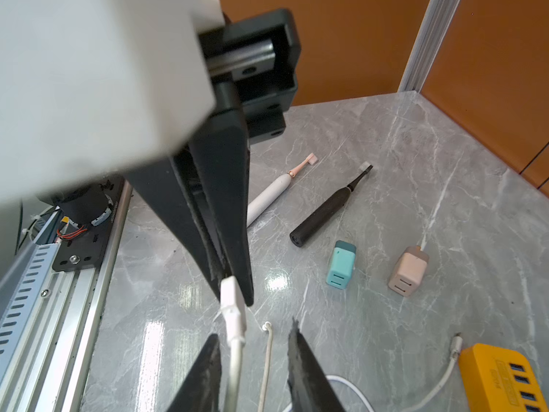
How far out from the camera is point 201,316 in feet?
1.015

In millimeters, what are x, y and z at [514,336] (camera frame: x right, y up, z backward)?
(276, -141, -307)

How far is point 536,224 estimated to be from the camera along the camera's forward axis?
40.9cm

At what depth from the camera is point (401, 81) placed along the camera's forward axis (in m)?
0.715

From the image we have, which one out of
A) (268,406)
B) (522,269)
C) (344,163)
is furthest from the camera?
(344,163)

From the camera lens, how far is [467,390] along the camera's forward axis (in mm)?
268

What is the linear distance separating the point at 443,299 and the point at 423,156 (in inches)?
11.16

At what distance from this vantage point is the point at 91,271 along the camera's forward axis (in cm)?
34.6

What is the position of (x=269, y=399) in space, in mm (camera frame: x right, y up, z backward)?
(-6, -190, -259)

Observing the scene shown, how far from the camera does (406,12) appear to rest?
0.594 meters

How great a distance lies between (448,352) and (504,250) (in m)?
0.185

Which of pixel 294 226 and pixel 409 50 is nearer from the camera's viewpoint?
pixel 294 226

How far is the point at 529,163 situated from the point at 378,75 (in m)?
0.373

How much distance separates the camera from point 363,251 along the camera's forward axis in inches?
14.76

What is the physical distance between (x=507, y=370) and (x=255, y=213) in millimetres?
324

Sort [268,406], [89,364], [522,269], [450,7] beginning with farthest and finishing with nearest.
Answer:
[450,7]
[522,269]
[89,364]
[268,406]

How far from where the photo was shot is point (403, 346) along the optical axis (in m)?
0.296

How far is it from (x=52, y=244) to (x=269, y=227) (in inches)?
13.93

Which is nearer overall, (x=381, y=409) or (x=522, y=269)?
(x=381, y=409)

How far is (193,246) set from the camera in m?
0.097

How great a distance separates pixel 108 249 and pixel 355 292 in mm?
374

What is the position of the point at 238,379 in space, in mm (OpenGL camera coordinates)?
(-13, -56, -84)

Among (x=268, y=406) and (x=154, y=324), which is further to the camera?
(x=154, y=324)
